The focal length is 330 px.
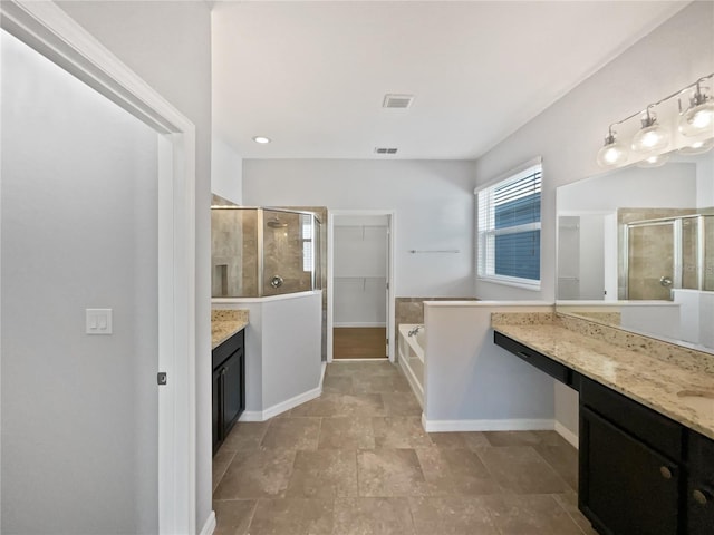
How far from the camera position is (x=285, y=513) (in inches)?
70.3

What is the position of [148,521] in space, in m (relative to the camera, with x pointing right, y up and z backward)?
(-0.90, -1.10, -1.42)

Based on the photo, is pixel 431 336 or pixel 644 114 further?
pixel 431 336

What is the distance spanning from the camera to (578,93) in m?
2.34

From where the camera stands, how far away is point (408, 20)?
1.74 meters

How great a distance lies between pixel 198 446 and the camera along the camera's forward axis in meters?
1.53

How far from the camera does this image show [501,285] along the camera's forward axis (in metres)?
3.57

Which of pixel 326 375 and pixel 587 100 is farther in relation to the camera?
pixel 326 375

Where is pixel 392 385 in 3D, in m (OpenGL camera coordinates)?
(0.38, -1.29, -3.58)

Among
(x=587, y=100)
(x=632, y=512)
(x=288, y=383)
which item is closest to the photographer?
(x=632, y=512)

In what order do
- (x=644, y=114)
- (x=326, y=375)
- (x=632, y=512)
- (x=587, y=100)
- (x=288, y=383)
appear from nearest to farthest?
(x=632, y=512) → (x=644, y=114) → (x=587, y=100) → (x=288, y=383) → (x=326, y=375)

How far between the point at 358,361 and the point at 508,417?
2.09 meters

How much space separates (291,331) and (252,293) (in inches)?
20.0

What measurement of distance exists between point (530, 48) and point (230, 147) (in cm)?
303

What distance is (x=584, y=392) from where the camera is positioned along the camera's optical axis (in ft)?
5.37

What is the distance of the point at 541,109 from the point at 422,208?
5.75 ft

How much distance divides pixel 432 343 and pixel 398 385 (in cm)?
118

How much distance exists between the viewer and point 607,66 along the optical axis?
2084 mm

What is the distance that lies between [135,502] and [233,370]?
1.12 meters

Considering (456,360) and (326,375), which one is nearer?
(456,360)

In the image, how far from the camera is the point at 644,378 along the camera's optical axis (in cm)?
147

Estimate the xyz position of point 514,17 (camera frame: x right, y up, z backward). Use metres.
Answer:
(0.83, 1.31, -1.71)

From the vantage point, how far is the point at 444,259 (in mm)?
4305
